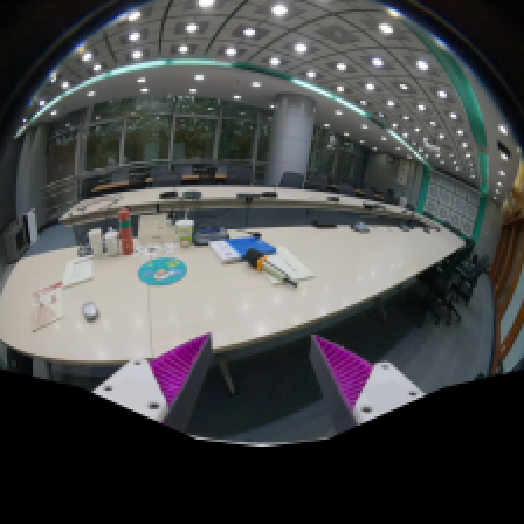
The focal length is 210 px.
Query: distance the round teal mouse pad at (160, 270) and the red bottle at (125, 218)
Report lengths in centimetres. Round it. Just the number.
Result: 32
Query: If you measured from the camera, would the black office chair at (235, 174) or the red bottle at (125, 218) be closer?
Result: red bottle
